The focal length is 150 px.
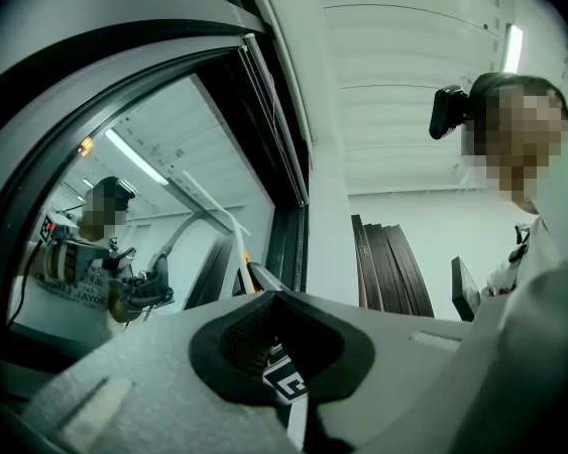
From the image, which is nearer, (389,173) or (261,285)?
(261,285)

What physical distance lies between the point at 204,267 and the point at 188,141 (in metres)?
1.570

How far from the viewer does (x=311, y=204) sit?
35.57 inches

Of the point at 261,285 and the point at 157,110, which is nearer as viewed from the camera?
the point at 261,285

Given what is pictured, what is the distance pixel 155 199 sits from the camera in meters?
2.754

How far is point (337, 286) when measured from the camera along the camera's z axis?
66.5 cm

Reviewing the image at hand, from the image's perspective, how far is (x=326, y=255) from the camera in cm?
74.3

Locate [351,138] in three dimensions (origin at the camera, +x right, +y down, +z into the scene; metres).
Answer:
(0.742, -0.942, 1.436)

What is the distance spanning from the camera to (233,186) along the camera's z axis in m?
2.247

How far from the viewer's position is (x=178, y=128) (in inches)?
53.63

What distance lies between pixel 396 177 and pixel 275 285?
230.3 cm

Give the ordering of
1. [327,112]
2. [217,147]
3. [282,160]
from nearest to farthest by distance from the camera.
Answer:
[282,160] → [327,112] → [217,147]

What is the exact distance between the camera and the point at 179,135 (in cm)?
144.9

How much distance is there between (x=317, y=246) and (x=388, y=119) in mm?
1506

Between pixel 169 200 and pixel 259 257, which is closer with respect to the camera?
pixel 259 257

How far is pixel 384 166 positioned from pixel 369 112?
769mm

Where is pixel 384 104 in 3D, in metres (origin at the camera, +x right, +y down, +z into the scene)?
(0.965, -1.122, 1.039)

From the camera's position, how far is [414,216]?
165.4cm

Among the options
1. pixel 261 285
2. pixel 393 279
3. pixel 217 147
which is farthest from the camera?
pixel 217 147

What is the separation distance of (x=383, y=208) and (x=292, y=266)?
1759 mm

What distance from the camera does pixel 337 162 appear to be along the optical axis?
1.029 meters

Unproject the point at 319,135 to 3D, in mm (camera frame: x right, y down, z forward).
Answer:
(307, -767, 1153)

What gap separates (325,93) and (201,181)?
6.986 feet
